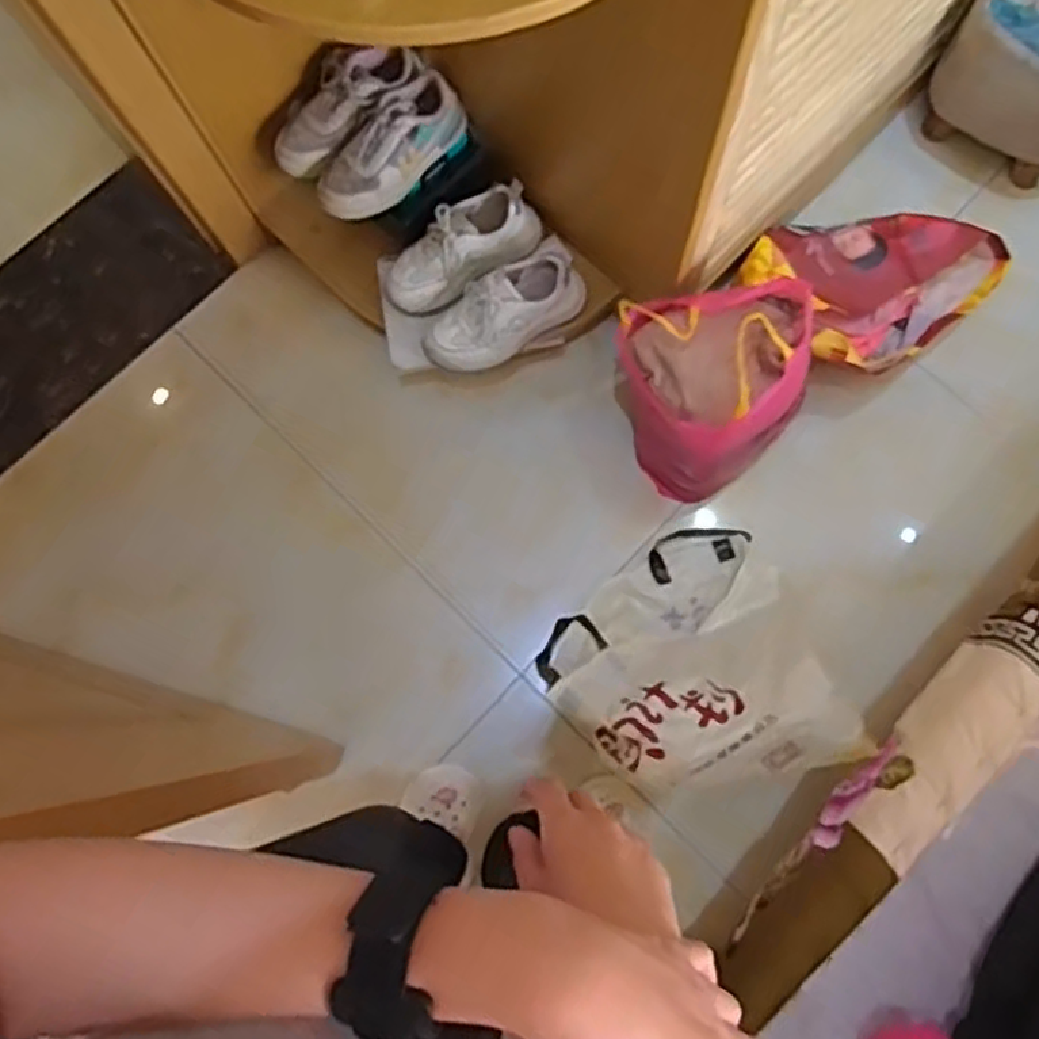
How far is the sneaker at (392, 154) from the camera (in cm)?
122.3
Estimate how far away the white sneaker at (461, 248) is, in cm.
127.7
